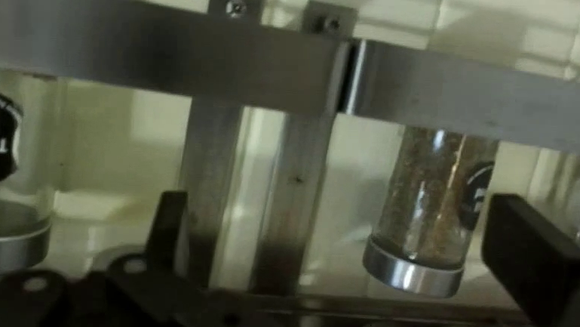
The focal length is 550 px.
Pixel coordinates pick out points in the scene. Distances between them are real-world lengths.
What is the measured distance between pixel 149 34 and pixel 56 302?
8.3 centimetres

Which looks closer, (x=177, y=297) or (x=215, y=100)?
(x=177, y=297)

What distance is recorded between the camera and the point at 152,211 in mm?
252

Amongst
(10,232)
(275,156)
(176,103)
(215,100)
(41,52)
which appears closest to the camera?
(41,52)

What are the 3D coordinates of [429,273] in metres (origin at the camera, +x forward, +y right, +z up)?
(0.249, 0.060, -0.047)

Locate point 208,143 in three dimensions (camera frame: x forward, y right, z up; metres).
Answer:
(0.253, -0.038, 0.009)

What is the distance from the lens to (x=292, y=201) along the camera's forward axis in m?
0.272

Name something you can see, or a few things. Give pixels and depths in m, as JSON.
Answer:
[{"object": "rail", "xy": [543, 107], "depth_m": 0.205}, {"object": "jar", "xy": [429, 202], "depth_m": 0.245}]

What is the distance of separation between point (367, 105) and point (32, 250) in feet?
0.424

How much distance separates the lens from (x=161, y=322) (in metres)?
0.094

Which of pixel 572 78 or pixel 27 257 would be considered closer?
pixel 27 257

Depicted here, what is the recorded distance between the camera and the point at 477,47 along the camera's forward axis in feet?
0.954

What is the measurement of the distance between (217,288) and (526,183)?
17.8 cm

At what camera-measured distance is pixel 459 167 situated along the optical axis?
241mm

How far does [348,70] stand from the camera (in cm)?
18.1

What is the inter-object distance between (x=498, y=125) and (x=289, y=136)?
0.097m

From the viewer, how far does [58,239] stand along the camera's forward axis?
0.792 ft

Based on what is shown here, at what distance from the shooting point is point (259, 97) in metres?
0.169
